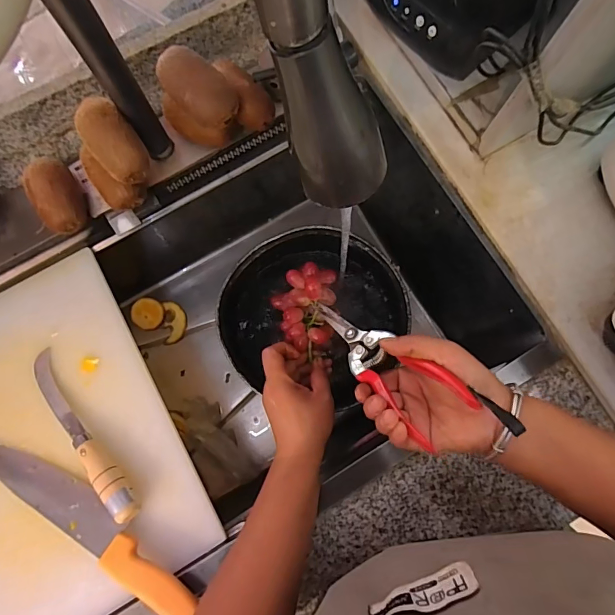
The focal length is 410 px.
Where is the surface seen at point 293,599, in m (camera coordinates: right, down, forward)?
(-0.011, 0.233, 0.328)

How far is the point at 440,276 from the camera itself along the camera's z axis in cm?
57.4

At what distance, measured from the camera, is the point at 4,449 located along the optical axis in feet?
1.412

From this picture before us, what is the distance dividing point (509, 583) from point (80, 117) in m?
0.462

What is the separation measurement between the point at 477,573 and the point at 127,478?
32.5 centimetres

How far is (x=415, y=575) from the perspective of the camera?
10.04 inches

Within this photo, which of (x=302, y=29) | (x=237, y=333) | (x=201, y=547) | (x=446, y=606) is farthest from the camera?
(x=237, y=333)

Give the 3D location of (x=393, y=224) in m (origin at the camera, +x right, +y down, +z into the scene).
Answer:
(0.127, -0.124, 0.611)

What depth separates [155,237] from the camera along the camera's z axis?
69.7cm

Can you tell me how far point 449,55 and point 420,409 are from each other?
0.343 m

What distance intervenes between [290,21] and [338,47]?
0.029 metres

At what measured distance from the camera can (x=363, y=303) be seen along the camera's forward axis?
572 mm

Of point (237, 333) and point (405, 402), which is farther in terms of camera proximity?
point (237, 333)

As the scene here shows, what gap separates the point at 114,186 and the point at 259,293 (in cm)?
23.1

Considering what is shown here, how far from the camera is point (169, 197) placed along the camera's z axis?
0.474 metres

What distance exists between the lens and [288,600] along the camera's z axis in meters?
0.324

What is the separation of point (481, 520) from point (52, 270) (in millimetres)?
526

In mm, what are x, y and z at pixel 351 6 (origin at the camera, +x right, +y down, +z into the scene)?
(51, -349, 476)

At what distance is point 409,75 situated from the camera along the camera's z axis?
46.2cm

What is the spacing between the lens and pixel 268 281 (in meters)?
0.581

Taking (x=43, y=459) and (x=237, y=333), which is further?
(x=237, y=333)

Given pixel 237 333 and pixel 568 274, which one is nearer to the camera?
pixel 568 274

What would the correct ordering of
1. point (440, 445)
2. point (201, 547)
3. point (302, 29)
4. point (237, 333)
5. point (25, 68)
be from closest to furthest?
point (302, 29), point (440, 445), point (201, 547), point (237, 333), point (25, 68)
